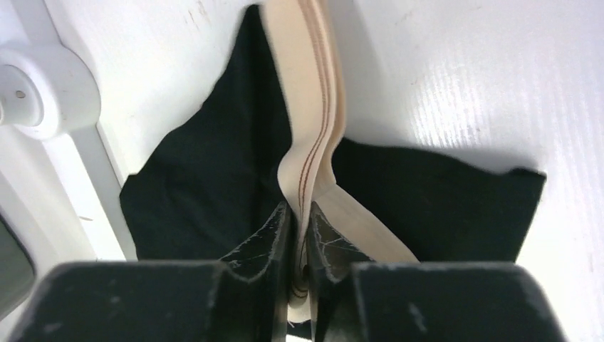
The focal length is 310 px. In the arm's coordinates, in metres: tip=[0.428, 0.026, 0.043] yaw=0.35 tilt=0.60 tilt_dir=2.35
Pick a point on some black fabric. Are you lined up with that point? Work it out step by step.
Black fabric: at (200, 199)
Going straight down, the gripper lands at: (313, 181)
Gap right in the picture ≈ -0.062 m
Gap up in the picture ≈ -0.009 m
Picture right, in the arm's axes = (cos(yaw), sin(yaw)) = (cos(0.35), sin(0.35)) = (0.939, 0.343)
Picture up, in the arm's axes = (-sin(yaw), cos(yaw)) = (-0.343, 0.939)
Move = gap right × picture right + gap up × picture up = -0.062 × (0.939, 0.343) + (-0.009) × (-0.343, 0.939) = (-0.055, -0.030) m
New position = tip + move = (0.428, 0.026) + (-0.055, -0.030) = (0.373, -0.004) m
Length of the move = √((-0.055)² + (-0.030)²) = 0.063 m
Lined up (within 0.02 m)? 0.063 ≥ 0.02, so no
